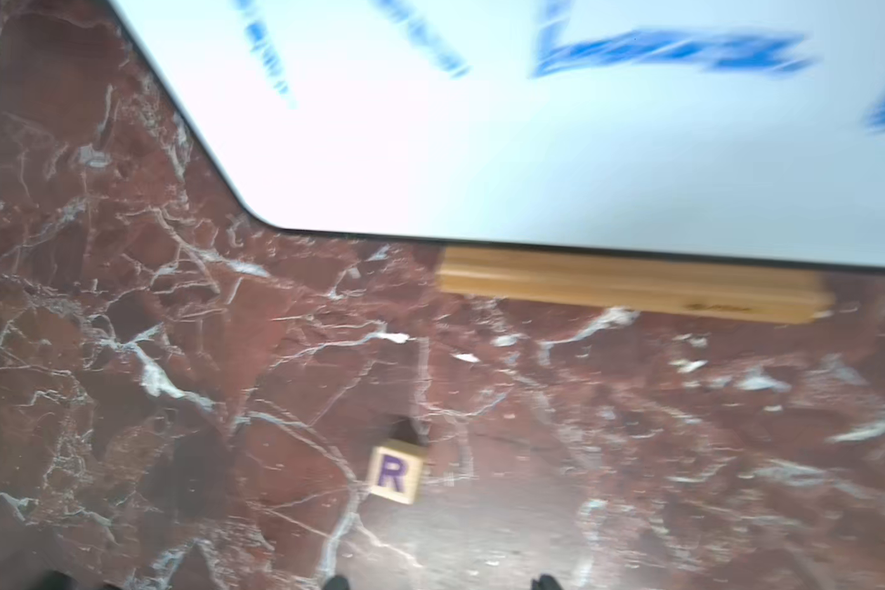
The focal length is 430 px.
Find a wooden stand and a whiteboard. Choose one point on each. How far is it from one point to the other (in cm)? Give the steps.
Wooden stand: pixel (767, 294), depth: about 20.9 cm
Whiteboard: pixel (801, 120), depth: about 15.6 cm
Gap across the image: about 6.0 cm
Depth gap = 20.9 - 15.6 = 5.3 cm
Total distance = sqrt(gap across the image^2 + depth gap^2) = sqrt(6.0^2 + 5.3^2) = 8.0 cm
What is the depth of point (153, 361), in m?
0.340
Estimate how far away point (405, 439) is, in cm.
30.3
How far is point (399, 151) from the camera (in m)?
0.200
